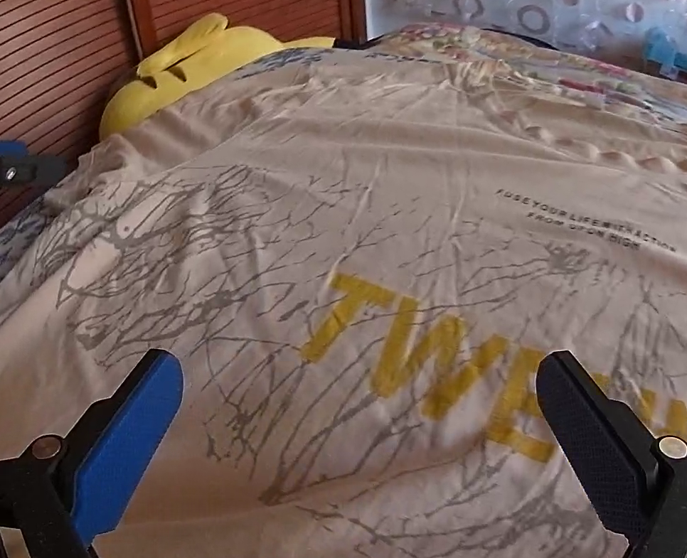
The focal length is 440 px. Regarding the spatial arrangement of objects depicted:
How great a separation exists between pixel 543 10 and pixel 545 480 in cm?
203.9

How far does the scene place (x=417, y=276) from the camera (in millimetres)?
205

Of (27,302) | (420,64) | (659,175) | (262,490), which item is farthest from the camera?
(420,64)

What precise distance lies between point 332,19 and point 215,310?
47.99 inches

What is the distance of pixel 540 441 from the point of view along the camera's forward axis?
14.2cm

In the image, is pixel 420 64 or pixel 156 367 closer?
pixel 156 367

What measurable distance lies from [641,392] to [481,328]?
76 millimetres

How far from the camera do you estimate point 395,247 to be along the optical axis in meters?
0.219

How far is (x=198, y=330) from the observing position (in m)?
0.193

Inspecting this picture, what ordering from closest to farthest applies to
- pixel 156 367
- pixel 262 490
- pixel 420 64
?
pixel 156 367
pixel 262 490
pixel 420 64

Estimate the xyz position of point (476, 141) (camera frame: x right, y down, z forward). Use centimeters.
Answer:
(9.0, -9.3, 28.1)

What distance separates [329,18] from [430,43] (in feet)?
1.008

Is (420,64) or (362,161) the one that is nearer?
(362,161)

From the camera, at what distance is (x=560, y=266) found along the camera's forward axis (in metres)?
0.199

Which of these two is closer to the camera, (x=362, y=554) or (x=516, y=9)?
(x=362, y=554)

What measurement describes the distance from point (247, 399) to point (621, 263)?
0.620ft

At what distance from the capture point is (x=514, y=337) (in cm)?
17.5

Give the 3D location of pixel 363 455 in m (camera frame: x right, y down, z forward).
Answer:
(0.006, 0.063, 0.147)

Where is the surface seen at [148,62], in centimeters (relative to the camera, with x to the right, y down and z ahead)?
(-35.9, -38.0, 67.2)

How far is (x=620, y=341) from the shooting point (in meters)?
0.165

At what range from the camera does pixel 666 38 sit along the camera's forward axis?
125.7cm

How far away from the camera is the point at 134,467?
8.4cm

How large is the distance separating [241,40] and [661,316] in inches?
31.72
